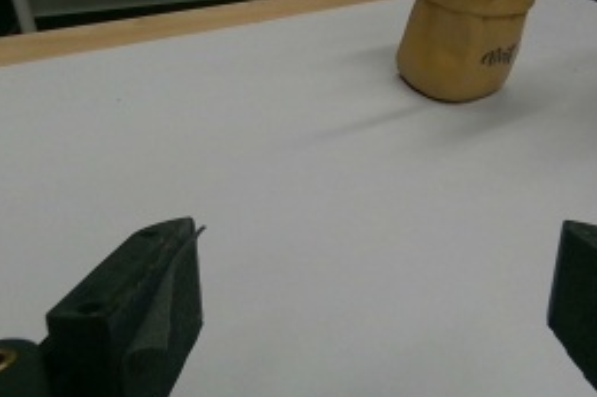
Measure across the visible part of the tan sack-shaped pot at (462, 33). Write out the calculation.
Actual size ≈ 7.4 cm
Edges: (414, 9), (518, 43)
Size in pixels = sqrt((518 - 414)^2 + (43 - 9)^2) = 109 px
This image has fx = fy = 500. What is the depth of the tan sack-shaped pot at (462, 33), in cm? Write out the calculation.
Distance from the camera = focal length * actual size / size in pixels = 500 * 7.4 / 109 = 33.9 cm
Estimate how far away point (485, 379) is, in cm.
18.7
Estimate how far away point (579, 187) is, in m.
0.288
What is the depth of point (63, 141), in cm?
27.0
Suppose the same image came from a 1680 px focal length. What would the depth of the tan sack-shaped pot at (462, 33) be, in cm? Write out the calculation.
Distance from the camera = focal length * actual size / size in pixels = 1680 * 7.4 / 109 = 114.1 cm
